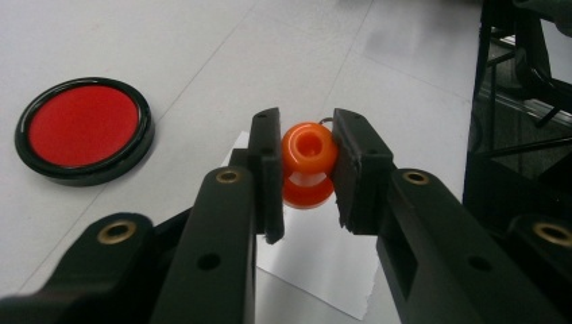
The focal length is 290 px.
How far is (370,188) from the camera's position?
0.080 m

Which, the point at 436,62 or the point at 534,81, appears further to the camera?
the point at 534,81

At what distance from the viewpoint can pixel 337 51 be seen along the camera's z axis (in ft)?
0.789

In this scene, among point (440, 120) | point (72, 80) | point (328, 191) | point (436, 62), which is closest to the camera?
point (328, 191)

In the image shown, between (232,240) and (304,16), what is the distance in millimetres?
247

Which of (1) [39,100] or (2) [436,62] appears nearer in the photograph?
(1) [39,100]

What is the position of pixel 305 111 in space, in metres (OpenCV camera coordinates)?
(0.014, -0.036, 0.206)

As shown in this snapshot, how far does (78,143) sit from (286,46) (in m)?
0.160

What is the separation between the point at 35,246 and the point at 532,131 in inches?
54.41

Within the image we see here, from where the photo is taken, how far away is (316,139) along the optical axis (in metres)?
0.097

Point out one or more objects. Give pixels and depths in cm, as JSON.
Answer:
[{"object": "small orange bead", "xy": [308, 164], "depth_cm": 9.5}]

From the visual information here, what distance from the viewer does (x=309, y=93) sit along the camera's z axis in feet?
0.703

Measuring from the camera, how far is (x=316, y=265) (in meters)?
0.157

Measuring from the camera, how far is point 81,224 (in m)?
0.150

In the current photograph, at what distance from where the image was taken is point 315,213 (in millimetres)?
171

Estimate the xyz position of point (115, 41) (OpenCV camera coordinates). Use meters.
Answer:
(-0.124, -0.088, 0.212)

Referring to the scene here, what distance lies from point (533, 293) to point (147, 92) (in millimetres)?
210

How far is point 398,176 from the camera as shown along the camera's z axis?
75 millimetres
